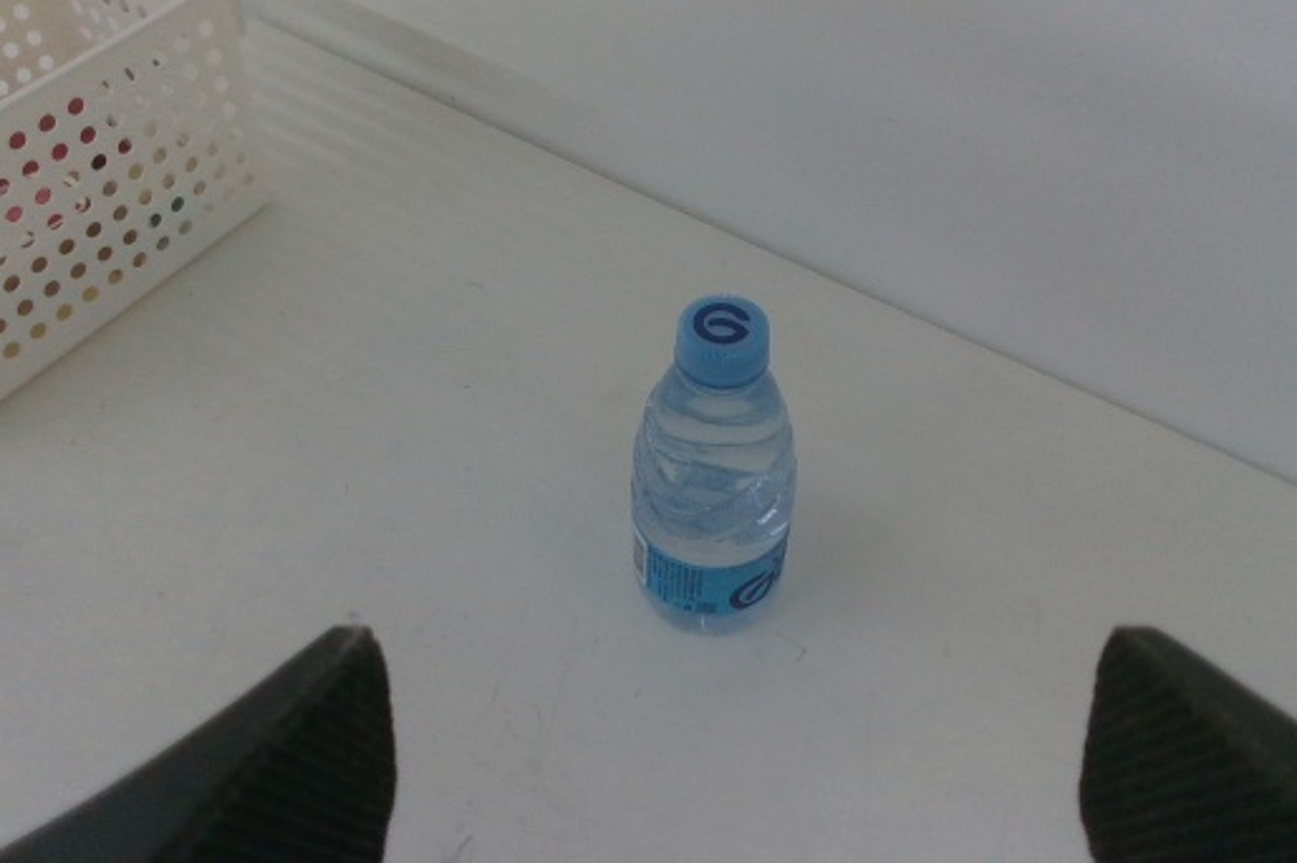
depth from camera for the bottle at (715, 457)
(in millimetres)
about 404mm
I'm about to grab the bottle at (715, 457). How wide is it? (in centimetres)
about 6.2cm
